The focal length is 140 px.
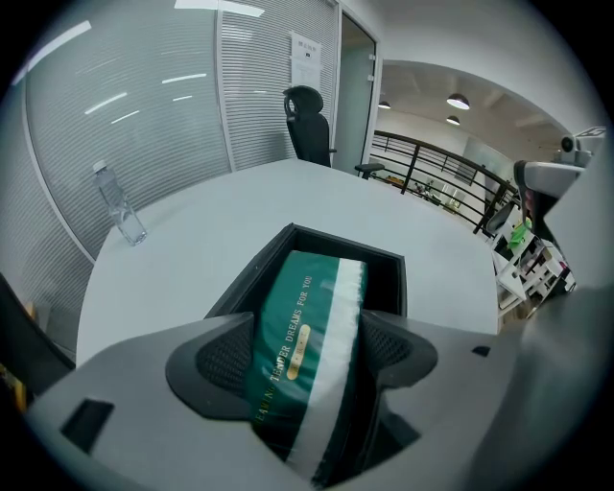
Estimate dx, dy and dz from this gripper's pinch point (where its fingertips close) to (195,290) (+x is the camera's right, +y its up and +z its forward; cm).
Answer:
(-18.3, -1.8, 8.5)

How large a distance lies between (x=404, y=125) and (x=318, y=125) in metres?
4.261

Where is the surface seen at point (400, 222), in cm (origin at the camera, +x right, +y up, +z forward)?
(25.0, 6.1, 33.6)

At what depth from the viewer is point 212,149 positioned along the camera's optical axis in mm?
685

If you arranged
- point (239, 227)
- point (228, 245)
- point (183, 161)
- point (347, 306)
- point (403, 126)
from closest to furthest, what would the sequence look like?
point (347, 306) → point (228, 245) → point (239, 227) → point (183, 161) → point (403, 126)

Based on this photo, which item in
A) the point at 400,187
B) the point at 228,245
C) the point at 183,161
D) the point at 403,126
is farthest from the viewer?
the point at 403,126

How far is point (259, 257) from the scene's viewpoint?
0.128 meters

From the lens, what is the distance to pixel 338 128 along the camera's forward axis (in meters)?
1.753

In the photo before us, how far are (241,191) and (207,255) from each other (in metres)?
0.285

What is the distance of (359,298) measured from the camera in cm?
9.0

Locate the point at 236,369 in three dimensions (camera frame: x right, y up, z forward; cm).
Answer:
(-3.8, -6.9, 6.1)

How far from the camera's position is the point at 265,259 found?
0.409 feet

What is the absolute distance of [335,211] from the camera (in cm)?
36.1

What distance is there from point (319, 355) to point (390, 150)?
2.894m

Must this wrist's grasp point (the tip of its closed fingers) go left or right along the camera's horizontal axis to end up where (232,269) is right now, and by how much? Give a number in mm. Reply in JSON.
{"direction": "left", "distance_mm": 129}

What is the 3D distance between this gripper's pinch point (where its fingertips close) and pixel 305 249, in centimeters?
7.4

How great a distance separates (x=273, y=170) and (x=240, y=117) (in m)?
0.522

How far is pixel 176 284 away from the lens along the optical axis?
197mm

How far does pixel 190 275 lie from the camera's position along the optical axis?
21.3cm

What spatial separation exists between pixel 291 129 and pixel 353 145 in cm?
152.0

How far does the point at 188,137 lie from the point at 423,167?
289.6 cm

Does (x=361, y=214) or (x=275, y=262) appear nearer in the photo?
(x=275, y=262)

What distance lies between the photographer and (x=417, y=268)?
22.9 cm

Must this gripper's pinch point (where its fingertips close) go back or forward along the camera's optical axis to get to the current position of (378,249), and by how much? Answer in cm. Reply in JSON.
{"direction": "forward", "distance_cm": 3.0}

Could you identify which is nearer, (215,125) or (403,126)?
(215,125)

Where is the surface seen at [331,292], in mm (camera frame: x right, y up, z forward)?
(18, -32, 95)

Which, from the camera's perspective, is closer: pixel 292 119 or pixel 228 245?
pixel 228 245
